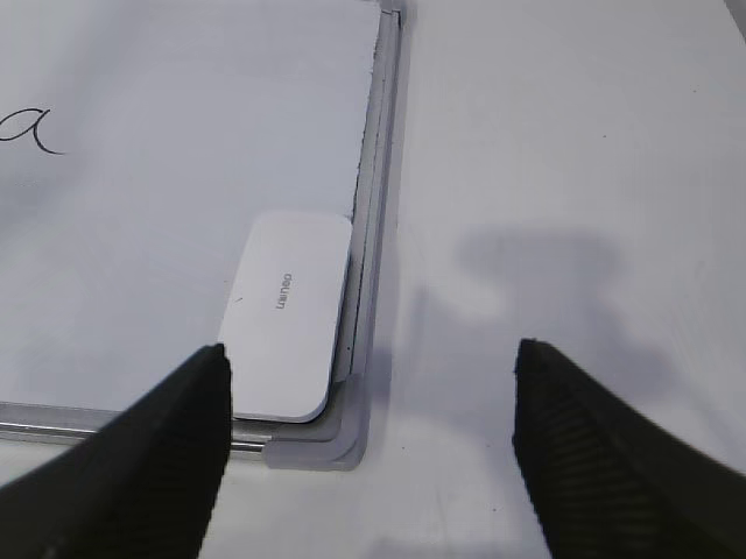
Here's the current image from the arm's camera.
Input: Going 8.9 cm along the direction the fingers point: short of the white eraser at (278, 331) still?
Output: yes
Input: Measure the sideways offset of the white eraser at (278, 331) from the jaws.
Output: left 45 mm
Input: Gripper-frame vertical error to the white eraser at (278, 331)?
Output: down 84 mm
